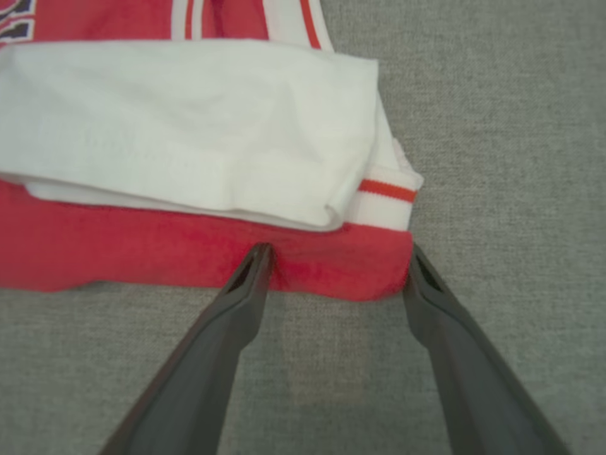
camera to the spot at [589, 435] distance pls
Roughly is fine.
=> The camera is 8 centimetres from the spot at [589, 435].
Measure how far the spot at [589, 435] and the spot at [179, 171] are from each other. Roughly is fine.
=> approx 14 centimetres
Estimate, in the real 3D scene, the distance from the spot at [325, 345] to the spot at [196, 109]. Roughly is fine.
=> Roughly 8 centimetres in a straight line.
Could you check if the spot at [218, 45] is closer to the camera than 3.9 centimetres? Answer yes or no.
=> No
